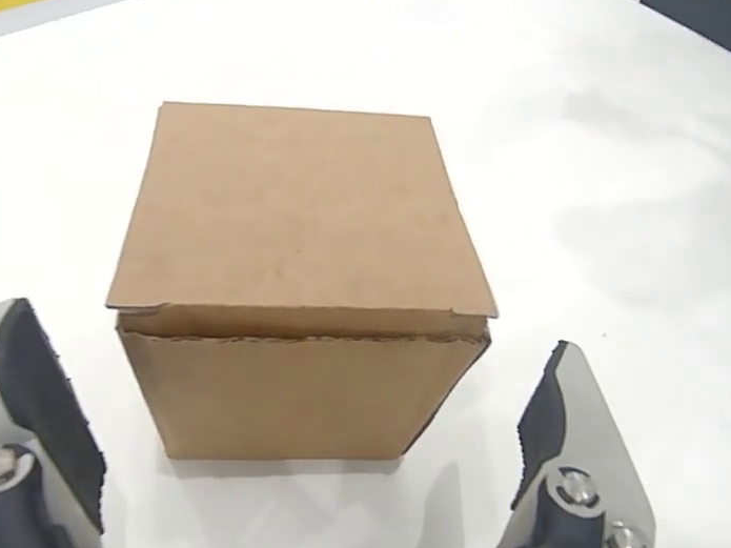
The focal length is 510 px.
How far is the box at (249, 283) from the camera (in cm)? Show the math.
Physical size ≈ 8.1 cm
Opposite edges: (115, 277), (491, 296)
Apparent size = √((491 − 115)² + (296 − 277)²) = 376 px
Distance = focal length × physical size ÷ apparent size = 510 × 8.1 ÷ 376 = 11.0 cm
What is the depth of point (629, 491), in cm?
8.4
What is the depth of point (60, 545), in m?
0.072
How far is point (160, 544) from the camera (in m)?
0.158
